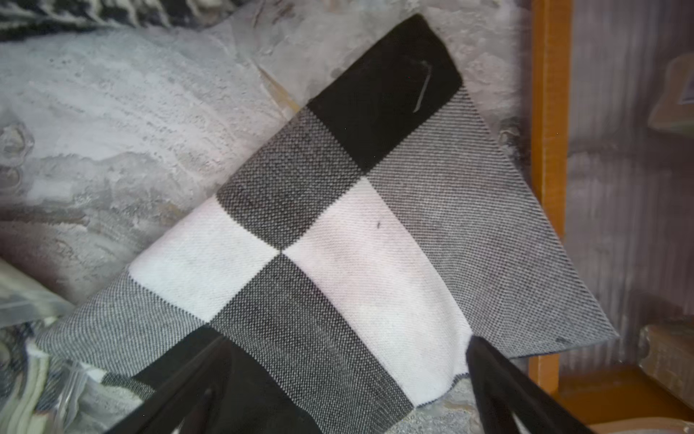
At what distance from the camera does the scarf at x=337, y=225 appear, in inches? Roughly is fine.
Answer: About 7 inches.
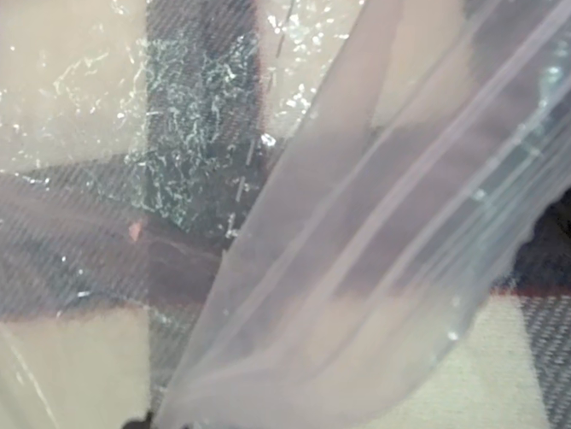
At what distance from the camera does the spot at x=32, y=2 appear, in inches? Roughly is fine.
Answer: About 10 inches.
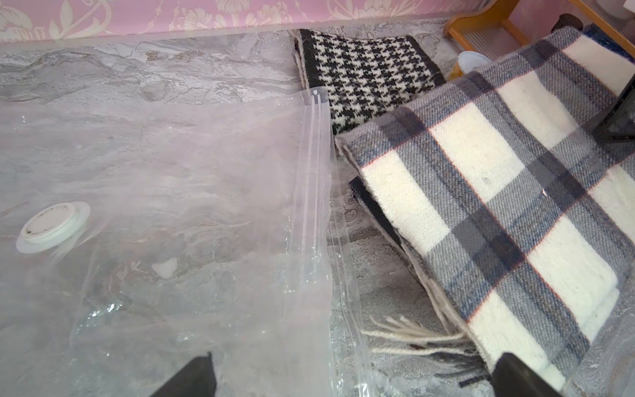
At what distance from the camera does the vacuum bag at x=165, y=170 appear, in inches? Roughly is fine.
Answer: About 14 inches.
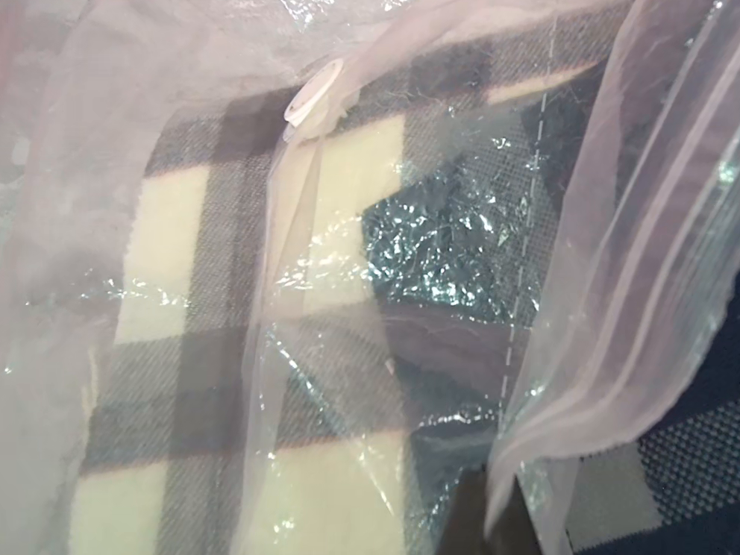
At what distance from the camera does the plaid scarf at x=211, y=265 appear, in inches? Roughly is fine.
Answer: About 12 inches.
